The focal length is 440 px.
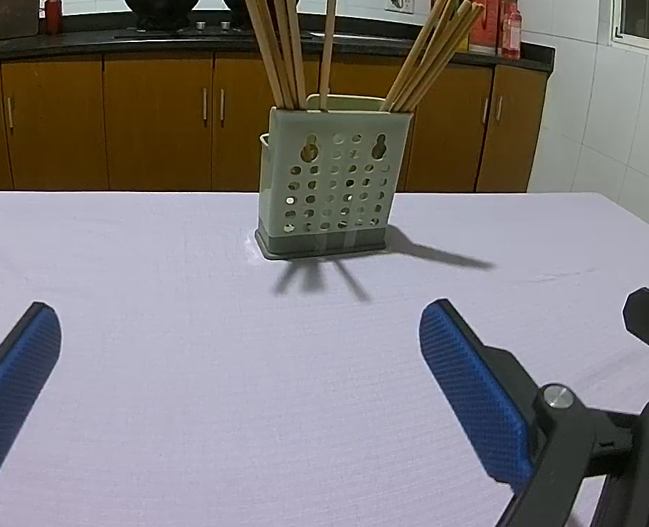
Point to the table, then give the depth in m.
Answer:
(171,291), 0.352 m

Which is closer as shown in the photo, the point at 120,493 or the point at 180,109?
the point at 120,493

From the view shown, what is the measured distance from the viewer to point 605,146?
5.176 feet

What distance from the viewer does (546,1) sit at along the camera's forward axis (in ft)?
5.514

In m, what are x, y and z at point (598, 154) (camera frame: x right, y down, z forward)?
(1.240, -0.404, 1.618)

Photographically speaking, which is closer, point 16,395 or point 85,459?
point 16,395

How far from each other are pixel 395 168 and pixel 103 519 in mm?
376

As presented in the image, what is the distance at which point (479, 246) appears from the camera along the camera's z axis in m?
0.495

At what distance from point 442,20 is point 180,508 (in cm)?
40.4

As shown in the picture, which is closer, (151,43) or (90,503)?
(90,503)

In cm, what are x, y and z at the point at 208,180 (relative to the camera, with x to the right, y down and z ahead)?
(-42.6, -30.4, 154.4)

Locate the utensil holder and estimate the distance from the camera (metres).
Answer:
(329, 185), 0.401 metres

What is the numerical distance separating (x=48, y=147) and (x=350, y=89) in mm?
1138

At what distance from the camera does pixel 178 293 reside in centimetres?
35.1

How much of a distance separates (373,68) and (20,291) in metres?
1.508

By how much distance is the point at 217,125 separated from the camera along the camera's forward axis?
1448 mm

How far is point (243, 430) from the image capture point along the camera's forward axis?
0.246 metres

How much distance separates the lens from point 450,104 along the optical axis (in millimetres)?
1714

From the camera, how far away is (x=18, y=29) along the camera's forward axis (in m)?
1.373
